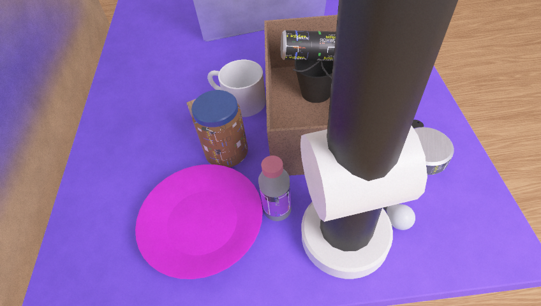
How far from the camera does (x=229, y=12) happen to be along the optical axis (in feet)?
2.768

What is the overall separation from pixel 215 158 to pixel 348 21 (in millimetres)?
428

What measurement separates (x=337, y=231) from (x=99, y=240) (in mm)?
386

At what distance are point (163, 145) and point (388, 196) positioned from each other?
470 millimetres

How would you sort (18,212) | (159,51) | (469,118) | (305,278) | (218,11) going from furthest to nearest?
(469,118)
(159,51)
(218,11)
(18,212)
(305,278)

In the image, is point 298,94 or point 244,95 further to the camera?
point 298,94

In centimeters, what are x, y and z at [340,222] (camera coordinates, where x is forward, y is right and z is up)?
(45.4, 8.8, -8.7)

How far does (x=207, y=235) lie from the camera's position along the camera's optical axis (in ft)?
1.894

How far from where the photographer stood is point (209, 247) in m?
0.565

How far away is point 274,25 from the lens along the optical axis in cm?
73.9

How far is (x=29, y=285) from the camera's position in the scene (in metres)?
0.553

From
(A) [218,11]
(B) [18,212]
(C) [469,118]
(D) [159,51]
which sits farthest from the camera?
(C) [469,118]

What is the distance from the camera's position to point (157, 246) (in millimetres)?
563

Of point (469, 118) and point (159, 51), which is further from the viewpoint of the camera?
point (469, 118)

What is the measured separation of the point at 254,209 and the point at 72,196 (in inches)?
13.16

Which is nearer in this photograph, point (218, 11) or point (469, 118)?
point (218, 11)

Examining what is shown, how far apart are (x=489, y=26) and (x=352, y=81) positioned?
7.175ft

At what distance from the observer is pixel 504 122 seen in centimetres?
158.8

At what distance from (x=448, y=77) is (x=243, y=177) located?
5.082 ft

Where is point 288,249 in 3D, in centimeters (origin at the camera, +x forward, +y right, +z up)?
(55.7, 2.7, -14.8)

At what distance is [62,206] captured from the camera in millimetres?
637

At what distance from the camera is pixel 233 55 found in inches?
34.20

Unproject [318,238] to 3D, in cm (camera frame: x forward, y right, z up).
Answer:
(52.7, 7.0, -12.4)
